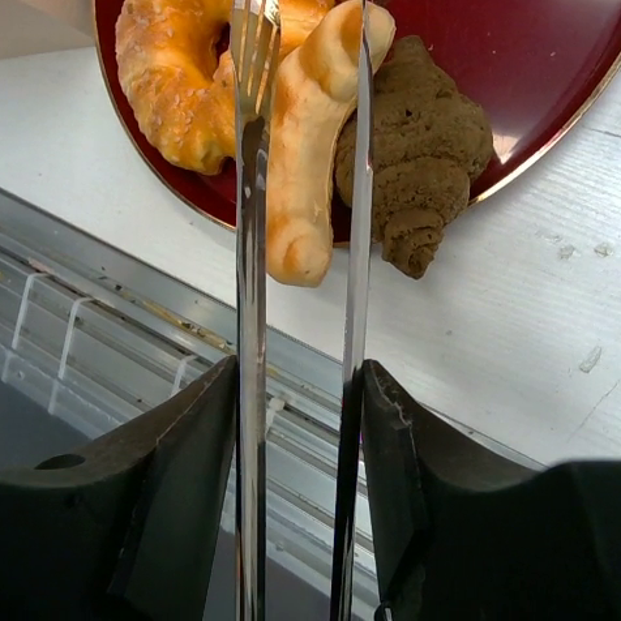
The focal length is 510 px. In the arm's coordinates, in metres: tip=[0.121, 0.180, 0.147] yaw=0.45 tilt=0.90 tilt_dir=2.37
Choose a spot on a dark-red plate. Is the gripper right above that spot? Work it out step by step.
Dark-red plate: at (534, 56)
Spot straight below the gripper: (411, 332)
Error right in the image ≈ 0.058 m
Error up in the image ≈ 0.132 m
Image right, in the arm's axes = (cos(yaw), sin(yaw)) = (cos(0.45), sin(0.45)) = (0.900, 0.435)
Image up, in the arm's axes = (-sin(yaw), cos(yaw)) = (-0.435, 0.900)
Move = error right × image right + error up × image up = 0.058 × (0.900, 0.435) + 0.132 × (-0.435, 0.900) = (-0.005, 0.144) m
Target = tip + move = (0.121, 0.180) + (-0.005, 0.144) = (0.116, 0.324) m
Distance to move = √((-0.005)² + 0.144²) = 0.144 m
Lined up (within 0.02 m)? 0.144 ≥ 0.02, so no
